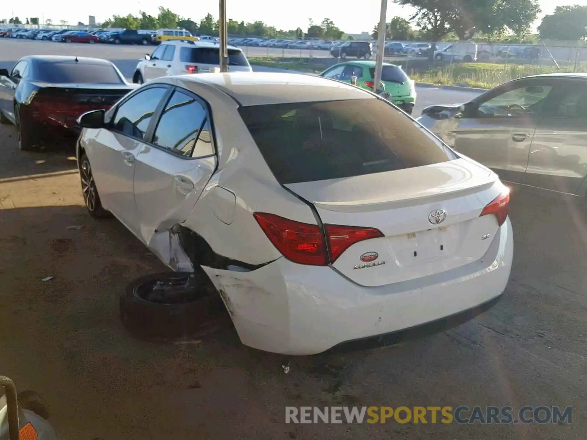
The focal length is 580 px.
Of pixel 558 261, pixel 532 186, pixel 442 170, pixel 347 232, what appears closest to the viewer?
pixel 347 232

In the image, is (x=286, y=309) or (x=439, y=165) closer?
(x=286, y=309)

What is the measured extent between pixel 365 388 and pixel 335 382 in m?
0.18

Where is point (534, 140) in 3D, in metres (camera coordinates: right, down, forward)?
(2.69, -0.89, 6.51)

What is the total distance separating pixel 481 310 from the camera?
130 inches

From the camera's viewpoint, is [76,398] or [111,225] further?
[111,225]

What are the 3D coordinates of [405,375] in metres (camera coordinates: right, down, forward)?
(0.66, 0.92, 3.44)

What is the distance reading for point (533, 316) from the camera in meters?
4.20

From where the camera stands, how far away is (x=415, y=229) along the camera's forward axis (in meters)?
2.93

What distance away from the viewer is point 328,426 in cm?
299

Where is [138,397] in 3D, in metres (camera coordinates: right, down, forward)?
(-0.84, 0.97, 3.18)

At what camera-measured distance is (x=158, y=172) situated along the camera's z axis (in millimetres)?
4016

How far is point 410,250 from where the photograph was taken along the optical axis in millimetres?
2977

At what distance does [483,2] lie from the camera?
50.1 m

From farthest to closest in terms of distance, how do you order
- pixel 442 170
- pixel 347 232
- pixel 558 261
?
pixel 558 261, pixel 442 170, pixel 347 232

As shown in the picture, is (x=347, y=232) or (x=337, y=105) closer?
(x=347, y=232)

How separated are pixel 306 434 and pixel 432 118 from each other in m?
5.68

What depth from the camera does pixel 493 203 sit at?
3268mm

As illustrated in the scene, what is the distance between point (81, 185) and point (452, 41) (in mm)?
53804

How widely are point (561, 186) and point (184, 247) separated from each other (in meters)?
4.51

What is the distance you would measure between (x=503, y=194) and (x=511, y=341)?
1059mm

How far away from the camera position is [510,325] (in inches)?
160

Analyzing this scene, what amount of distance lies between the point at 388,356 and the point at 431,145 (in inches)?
54.6
